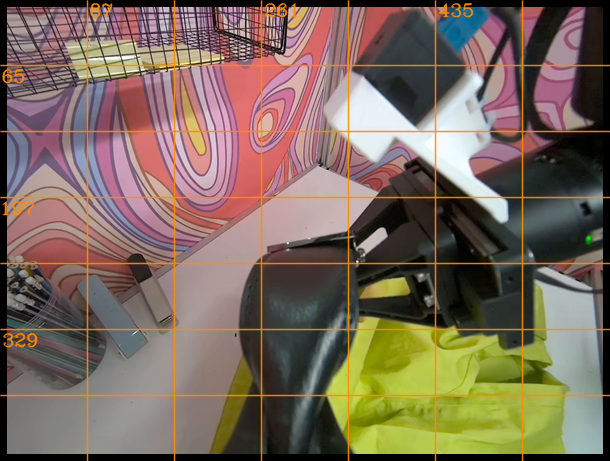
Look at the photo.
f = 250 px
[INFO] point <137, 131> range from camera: 0.397 meters
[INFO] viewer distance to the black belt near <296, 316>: 0.068 meters
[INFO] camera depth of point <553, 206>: 0.126 meters
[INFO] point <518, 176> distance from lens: 0.135 meters
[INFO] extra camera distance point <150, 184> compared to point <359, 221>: 0.272 meters
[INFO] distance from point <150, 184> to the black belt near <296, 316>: 0.491 meters
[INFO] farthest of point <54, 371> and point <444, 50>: point <54, 371>
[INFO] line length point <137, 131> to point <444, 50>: 0.463 meters
